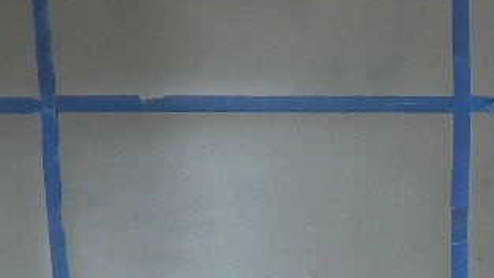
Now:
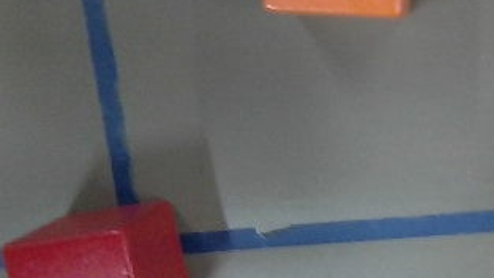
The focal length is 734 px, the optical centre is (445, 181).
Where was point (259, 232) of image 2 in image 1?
[142, 99]
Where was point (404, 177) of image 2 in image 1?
[254, 65]
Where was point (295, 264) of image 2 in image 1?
[168, 126]
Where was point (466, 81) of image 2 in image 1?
out of view
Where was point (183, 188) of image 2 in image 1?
[88, 60]
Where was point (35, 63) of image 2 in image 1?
out of view
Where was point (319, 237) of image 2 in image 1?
[188, 106]
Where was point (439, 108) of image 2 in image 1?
[282, 14]
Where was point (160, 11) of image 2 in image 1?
out of view
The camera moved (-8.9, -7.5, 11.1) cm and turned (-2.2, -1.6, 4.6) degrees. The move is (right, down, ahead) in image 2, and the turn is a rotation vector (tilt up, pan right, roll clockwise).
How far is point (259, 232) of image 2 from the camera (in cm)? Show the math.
Match in image 1: (142, 99)
Lens distortion: small
Without the rotation = (142, 99) rotated by (2.2, 1.6, -4.6) degrees = (158, 95)
Parallax in y = 95 − 232 = -137 px
Pixels from centre = 95 − 181 = -86 px
Depth = (focal length × move down − pixels from centre × move ahead) / parallax = (734 × (-7.5) − (-86) × 11.1) / (-137) = (-5505 − (-954.6)) / (-137) = -4550.4 / (-137) = 33.2 cm
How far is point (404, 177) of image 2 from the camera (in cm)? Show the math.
Match in image 1: (254, 65)
Lens distortion: small
Without the rotation = (254, 65) rotated by (2.2, 1.6, -4.6) degrees = (265, 52)
Parallax in x = 265 − 404 = -139 px
Pixels from centre = 265 − 445 = -180 px
Depth = (focal length × move right − pixels from centre × move ahead) / parallax = (734 × (-8.9) − (-180) × 11.1) / (-139) = (-6532.6 − (-1998)) / (-139) = -4534.6 / (-139) = 32.6 cm
